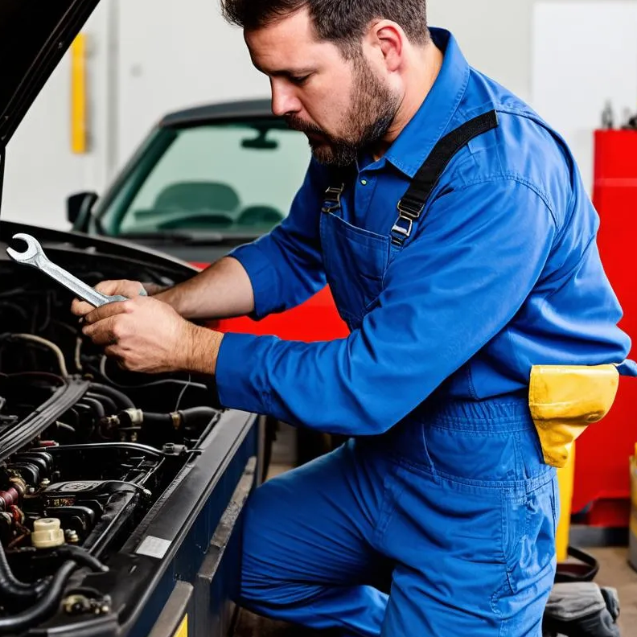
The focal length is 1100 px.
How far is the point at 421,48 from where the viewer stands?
2024 mm

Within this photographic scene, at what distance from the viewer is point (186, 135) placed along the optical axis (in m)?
4.20

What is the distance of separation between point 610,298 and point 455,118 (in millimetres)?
474

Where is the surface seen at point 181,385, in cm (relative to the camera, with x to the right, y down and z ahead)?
(-34, 17, 272)

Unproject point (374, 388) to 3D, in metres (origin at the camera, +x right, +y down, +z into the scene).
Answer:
(0.09, 0.12, 1.86)

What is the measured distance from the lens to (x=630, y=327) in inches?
151

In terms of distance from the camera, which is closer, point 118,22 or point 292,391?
point 292,391

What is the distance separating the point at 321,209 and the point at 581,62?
550 cm

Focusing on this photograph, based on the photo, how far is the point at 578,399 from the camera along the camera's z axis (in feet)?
6.65

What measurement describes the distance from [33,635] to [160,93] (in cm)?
637

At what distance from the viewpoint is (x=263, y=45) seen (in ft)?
6.33

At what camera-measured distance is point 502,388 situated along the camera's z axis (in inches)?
80.4

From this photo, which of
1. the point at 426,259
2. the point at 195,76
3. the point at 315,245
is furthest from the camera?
the point at 195,76

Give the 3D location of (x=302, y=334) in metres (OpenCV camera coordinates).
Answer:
(-0.05, 0.05, 3.20)

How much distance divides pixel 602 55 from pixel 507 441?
584cm

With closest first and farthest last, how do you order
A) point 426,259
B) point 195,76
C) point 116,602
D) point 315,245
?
point 116,602
point 426,259
point 315,245
point 195,76

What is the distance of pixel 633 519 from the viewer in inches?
144

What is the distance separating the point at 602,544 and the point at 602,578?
1.10ft

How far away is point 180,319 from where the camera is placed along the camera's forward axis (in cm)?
194

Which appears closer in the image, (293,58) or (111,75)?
(293,58)

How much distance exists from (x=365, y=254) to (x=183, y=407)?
817 mm

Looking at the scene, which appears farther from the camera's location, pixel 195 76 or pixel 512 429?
pixel 195 76

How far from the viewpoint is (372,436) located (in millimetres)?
2242
